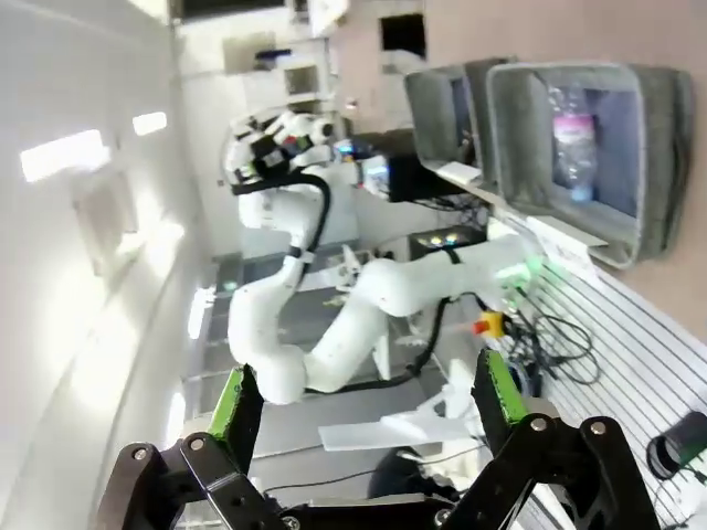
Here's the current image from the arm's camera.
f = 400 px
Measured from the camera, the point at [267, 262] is 641.2 centimetres away.
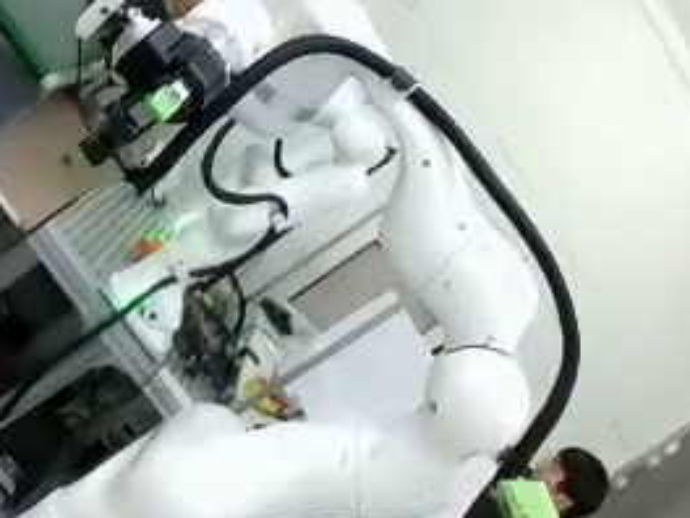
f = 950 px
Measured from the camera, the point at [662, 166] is 403.0 centimetres away.
